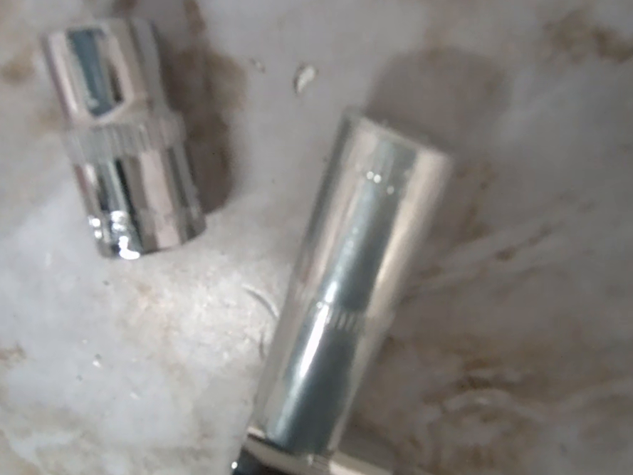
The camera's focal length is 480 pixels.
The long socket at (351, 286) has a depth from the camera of 3 inches.
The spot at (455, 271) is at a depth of 3 inches.
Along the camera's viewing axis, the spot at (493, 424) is 3 inches out.
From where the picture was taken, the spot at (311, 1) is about 3 inches away.
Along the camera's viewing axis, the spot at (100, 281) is 4 inches out.
